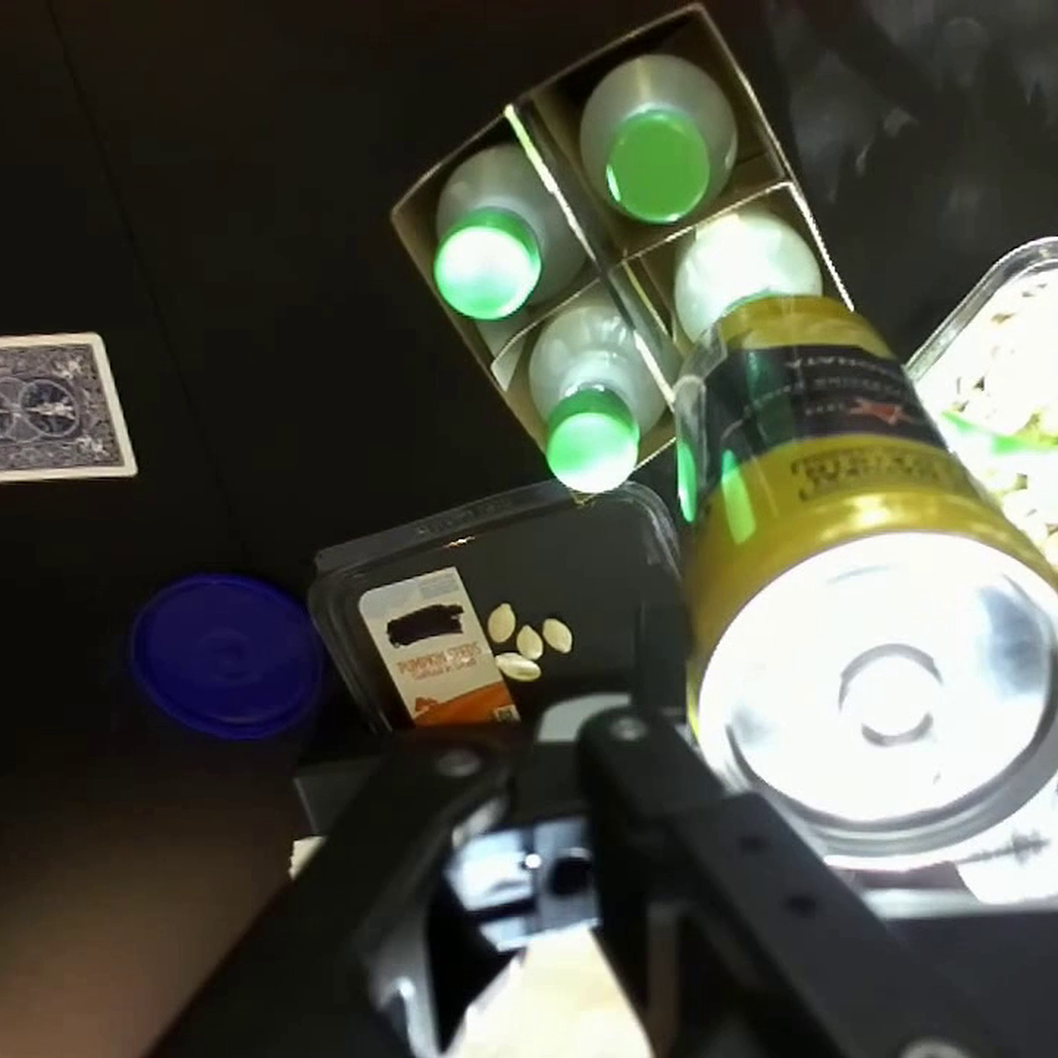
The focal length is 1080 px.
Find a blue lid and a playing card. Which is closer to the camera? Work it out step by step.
Blue lid: pixel (227, 648), depth ≈ 51.8 cm
Playing card: pixel (11, 398), depth ≈ 47.0 cm
Compare the depths: 47.0 < 51.8
Closer: playing card
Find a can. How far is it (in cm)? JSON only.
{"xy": [886, 663], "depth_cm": 15.5}
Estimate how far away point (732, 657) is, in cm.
15.1
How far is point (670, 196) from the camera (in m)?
0.271
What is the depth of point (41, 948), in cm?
60.5
